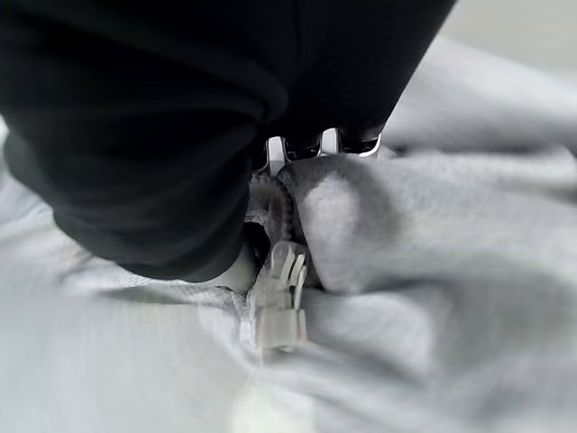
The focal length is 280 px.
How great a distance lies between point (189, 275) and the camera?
7.5 centimetres

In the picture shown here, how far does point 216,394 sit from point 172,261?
64mm

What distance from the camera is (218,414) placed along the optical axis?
4.01 inches

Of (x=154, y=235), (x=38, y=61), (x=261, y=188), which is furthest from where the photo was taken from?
(x=261, y=188)

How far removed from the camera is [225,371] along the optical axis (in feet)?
0.355

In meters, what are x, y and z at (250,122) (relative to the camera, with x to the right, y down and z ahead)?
(-0.005, -0.021, 0.056)

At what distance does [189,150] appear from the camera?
0.155 ft

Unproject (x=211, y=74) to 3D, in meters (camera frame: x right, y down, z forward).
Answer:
(-0.010, -0.024, 0.044)

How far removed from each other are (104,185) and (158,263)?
1.07 inches

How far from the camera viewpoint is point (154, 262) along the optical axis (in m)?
0.067

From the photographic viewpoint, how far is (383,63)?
0.064 meters

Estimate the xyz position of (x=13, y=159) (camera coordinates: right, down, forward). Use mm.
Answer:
(-42, -12, 46)

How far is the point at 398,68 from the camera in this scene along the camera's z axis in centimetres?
6.7

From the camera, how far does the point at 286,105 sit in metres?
0.065

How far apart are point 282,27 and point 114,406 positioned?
0.536 feet

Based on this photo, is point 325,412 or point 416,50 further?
point 325,412

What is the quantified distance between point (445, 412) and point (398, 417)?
0.016 meters

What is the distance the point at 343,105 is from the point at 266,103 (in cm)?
3.0

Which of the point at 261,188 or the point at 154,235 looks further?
the point at 261,188

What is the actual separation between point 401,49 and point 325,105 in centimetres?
2.1

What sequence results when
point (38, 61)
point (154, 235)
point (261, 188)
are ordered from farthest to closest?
point (261, 188)
point (154, 235)
point (38, 61)

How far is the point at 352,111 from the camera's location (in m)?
0.081

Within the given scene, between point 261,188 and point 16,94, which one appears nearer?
point 16,94
